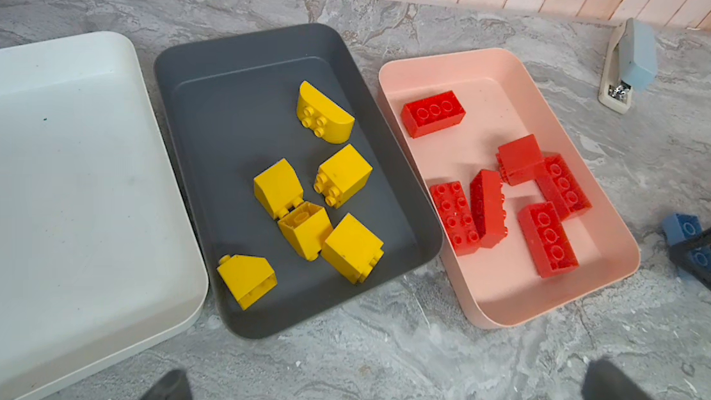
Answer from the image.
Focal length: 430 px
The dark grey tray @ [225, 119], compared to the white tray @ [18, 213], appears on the right side in the image.
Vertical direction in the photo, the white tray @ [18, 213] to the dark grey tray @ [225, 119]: up.
